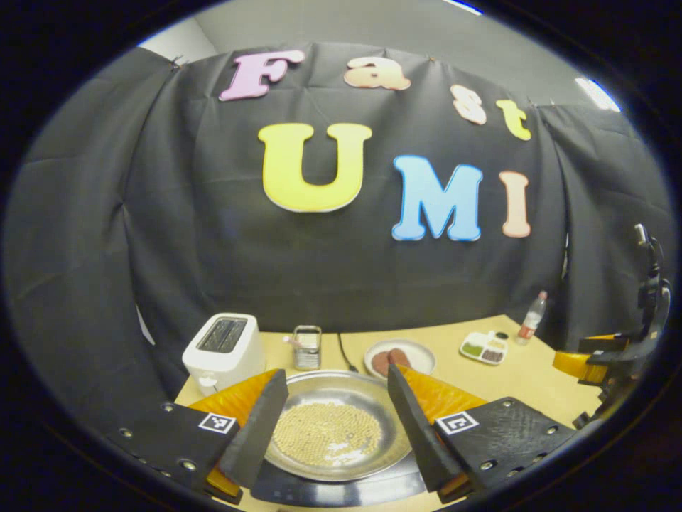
[request] distance camera the spot at pixel x=280, y=368
(Unit: cm) Just the number.
[reply] 56.1
[request] Which is at less depth: the spot at pixel x=325, y=363 or the spot at pixel x=393, y=221?
[reply] spot at pixel x=325, y=363
[request] Could you estimate how far the spot at pixel x=383, y=158 is from the camera (cm)? Just the number.
[reply] 66.4
